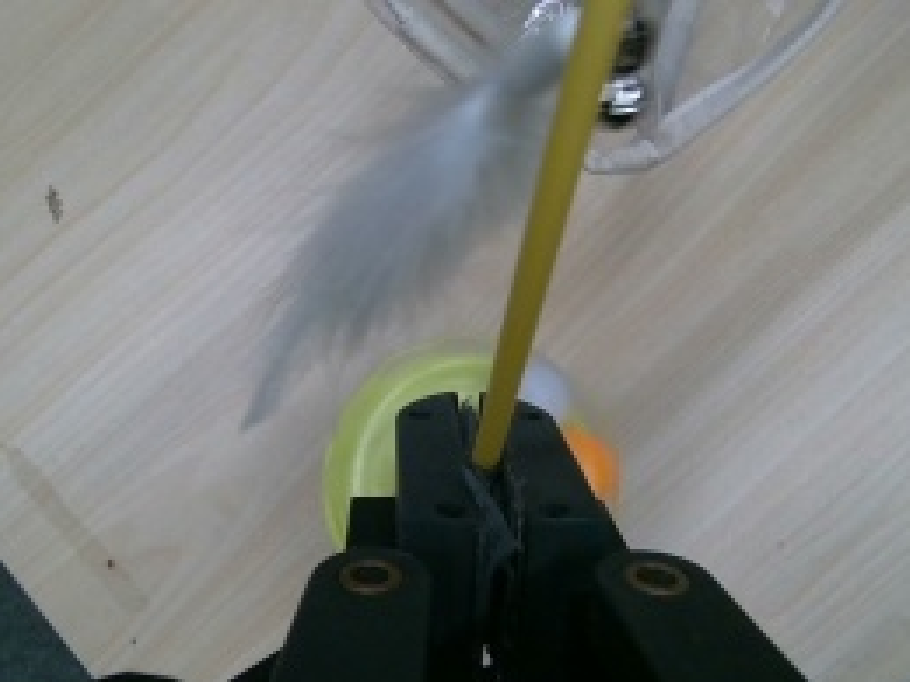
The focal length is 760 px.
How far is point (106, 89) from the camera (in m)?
0.319
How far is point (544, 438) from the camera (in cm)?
11.9
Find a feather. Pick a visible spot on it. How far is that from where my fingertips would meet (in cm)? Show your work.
Where the fingertips would meet: at (471, 463), depth ≈ 11.2 cm
Feather: at (442, 187), depth ≈ 30.3 cm
Forward = object depth - fingertip depth = 30.3 - 11.2 = 19.1 cm
Right of the fingertips ≈ 0.7 cm
Down from the fingertips ≈ -9.9 cm
Total distance = √(forward² + right² + down²) = √(19.1² + 0.7² + (-9.9)²) = 21.5 cm
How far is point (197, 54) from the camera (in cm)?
31.6
